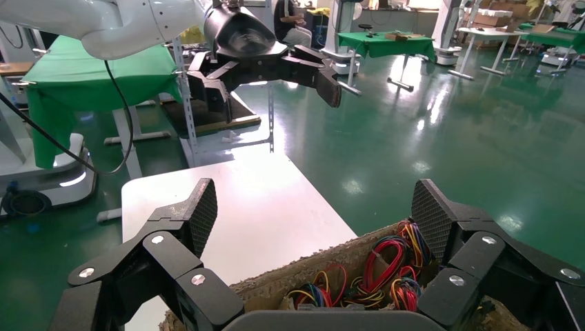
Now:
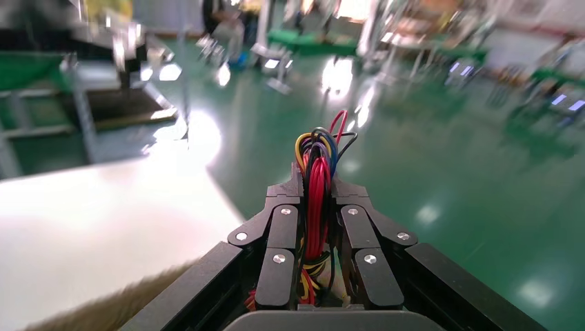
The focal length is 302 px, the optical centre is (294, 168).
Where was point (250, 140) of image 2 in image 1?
[323, 140]
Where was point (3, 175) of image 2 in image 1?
[129, 172]
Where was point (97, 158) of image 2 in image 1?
[196, 159]
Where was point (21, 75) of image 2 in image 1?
[149, 90]
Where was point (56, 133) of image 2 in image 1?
[161, 136]
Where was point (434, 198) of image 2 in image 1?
[521, 203]
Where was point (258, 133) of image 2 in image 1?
[331, 133]
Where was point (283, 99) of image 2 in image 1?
[353, 99]
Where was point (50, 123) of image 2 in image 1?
[154, 127]
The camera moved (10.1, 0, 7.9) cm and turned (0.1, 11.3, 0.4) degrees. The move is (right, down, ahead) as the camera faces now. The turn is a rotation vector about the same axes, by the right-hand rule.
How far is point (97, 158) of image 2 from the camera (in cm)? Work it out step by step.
Match in image 1: (196, 159)
Lens distortion: small
Corrected for the turn = (196, 159) rotated by (-0.1, -11.3, -0.4) degrees = (125, 160)
Shift in x = 125 - 97 = 28 px
Pixels from centre = 125 - 294 = -169 px
Depth = (focal length * move right - pixels from centre * move ahead) / shift = (302 * 10.1 - (-169) * 7.9) / 28 = (3050.2 - (-1335.1)) / 28 = 4385.3 / 28 = 156.6 cm
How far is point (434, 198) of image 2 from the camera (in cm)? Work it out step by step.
Match in image 1: (521, 203)
Lens distortion: small
Corrected for the turn = (521, 203) rotated by (-0.1, -11.3, -0.4) degrees = (439, 198)
Shift in x = 439 - 434 = 5 px, too small to triangulate
Depth by eye ~ 216.4 cm
